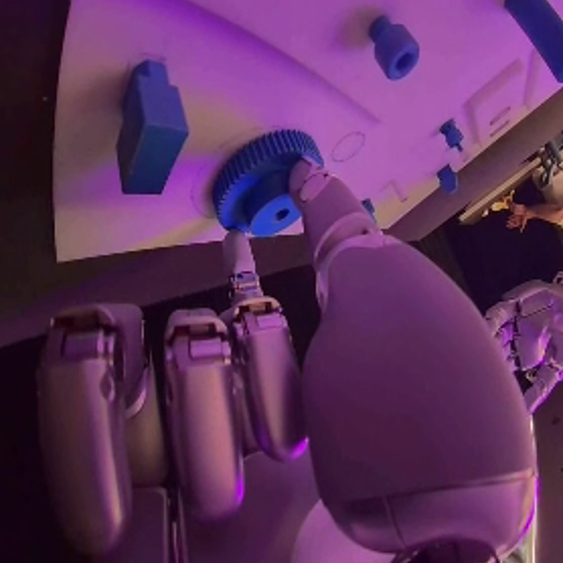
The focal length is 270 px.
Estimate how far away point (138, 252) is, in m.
0.137
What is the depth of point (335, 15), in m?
0.066
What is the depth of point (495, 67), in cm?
14.1
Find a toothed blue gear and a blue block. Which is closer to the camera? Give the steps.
Toothed blue gear: at (252, 193), depth ≈ 12.7 cm
Blue block: at (152, 132), depth ≈ 5.4 cm
Compare the depths: 5.4 < 12.7
Closer to the camera: blue block
